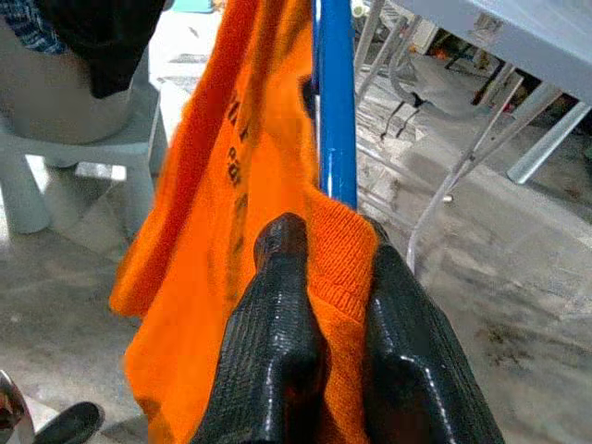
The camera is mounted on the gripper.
Estimate depth: pixel (507, 287). (Unit: centimetres) Number only.
121.9
Distance from camera to pixel (240, 143) minus distance to pixel (310, 200): what is it in centimetres? Number only.
9.4
Please report the distance between the lens and pixel (60, 422). (Unit: centimetres) Number only.
65.0
